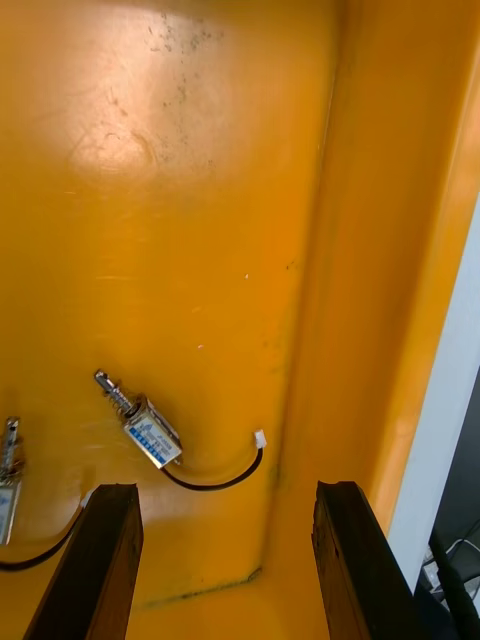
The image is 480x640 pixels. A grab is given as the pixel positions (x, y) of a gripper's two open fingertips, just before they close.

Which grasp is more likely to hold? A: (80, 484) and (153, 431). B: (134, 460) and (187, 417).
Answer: B

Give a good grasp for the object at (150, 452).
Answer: [[101, 434], [169, 386]]

